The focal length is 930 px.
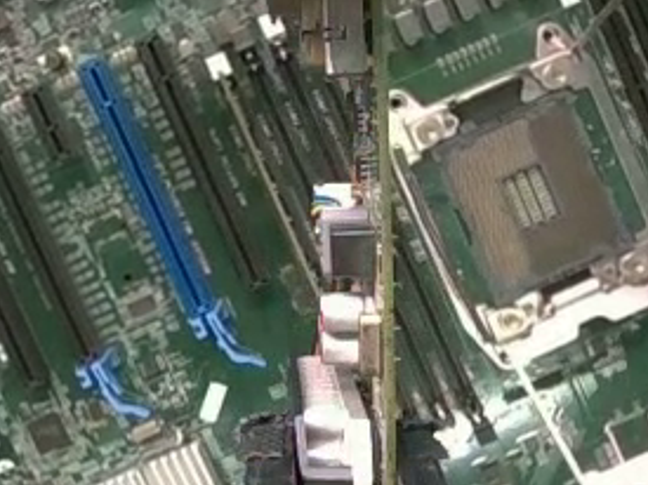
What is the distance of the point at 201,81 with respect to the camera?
30.3 cm

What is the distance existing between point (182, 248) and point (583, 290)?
5.28 inches

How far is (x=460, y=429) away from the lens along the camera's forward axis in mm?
321

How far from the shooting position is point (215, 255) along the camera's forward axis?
1.017 ft

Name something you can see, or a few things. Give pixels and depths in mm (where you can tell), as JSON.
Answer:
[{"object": "gpu", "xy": [354, 260]}, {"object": "CPU socket", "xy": [536, 189], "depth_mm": 313}]

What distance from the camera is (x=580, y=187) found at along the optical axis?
1.032ft

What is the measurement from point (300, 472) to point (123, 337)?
0.622 feet

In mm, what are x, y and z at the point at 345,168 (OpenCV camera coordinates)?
(7, -25, 308)

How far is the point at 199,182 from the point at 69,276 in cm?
5.4

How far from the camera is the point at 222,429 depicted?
1.046 ft

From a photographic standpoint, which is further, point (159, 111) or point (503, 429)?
point (503, 429)

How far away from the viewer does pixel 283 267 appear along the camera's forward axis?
0.31 meters

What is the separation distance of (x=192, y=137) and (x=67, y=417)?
0.10 metres

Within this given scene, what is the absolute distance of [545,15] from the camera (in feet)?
1.01

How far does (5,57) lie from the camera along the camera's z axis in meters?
0.30

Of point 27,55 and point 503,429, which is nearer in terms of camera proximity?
point 27,55

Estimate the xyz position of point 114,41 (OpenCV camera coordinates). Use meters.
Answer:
(-0.069, -0.067, 0.301)
